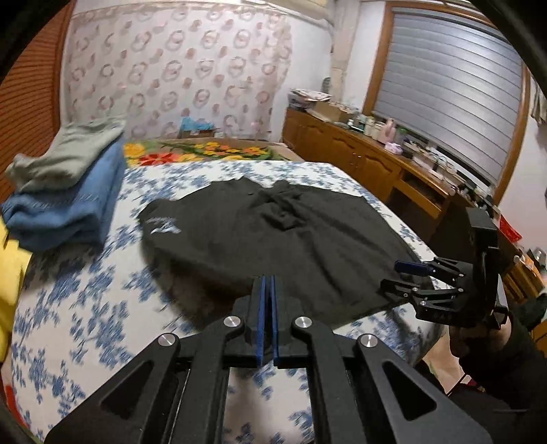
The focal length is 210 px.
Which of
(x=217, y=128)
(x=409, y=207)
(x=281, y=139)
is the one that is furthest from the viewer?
(x=281, y=139)

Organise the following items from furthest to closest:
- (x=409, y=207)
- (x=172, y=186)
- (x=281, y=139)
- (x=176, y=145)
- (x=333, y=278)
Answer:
1. (x=281, y=139)
2. (x=409, y=207)
3. (x=176, y=145)
4. (x=172, y=186)
5. (x=333, y=278)

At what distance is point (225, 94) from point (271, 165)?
174.3 centimetres

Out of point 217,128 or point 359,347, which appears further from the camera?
point 217,128

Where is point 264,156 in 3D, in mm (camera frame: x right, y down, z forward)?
(-25, -449, 1241)

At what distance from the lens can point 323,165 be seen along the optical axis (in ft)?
1.74

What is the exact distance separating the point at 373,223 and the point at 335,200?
81mm

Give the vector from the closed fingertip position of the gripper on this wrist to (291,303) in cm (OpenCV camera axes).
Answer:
(1.1, -0.2, -4.0)

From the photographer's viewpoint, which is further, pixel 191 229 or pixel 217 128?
pixel 217 128

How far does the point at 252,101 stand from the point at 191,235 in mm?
2060

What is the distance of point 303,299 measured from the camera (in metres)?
0.20

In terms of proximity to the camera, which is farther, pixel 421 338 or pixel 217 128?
pixel 217 128

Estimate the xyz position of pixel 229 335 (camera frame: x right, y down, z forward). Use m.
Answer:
(-0.014, 0.038, 0.068)

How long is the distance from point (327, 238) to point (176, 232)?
0.19 metres

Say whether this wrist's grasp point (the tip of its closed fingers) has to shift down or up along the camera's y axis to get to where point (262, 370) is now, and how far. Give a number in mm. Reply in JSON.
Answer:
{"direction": "down", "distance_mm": 80}

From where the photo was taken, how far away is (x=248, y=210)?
28.6 cm

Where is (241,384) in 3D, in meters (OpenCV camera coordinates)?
(-0.021, 0.120, 0.132)

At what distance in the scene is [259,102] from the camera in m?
1.87

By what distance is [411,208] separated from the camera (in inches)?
53.36

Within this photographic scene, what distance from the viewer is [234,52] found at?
1.42m

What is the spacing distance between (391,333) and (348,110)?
6.520ft

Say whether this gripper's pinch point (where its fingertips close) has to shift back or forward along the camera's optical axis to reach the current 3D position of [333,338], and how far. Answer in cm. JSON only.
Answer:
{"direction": "back", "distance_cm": 6.5}

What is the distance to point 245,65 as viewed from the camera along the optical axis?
5.103 ft

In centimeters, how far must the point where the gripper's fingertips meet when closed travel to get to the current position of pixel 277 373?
8.5

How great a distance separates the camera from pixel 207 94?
64.44 inches

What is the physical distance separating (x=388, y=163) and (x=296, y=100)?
1279mm

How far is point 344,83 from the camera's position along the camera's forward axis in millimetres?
1700
